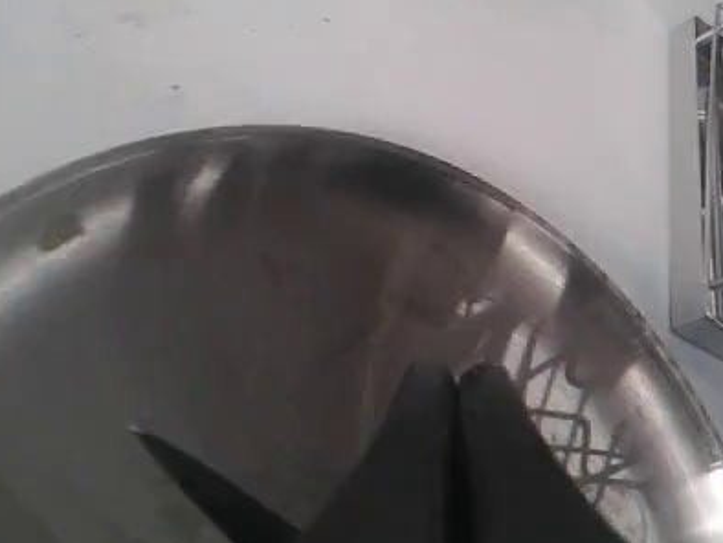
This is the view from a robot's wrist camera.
Tell me the distance between the camera and the surface at [160, 195]. Roughly is fine.

227 mm

Find a plate and give the pixel. If it isn't there, say 'not visible'.

[230, 266]

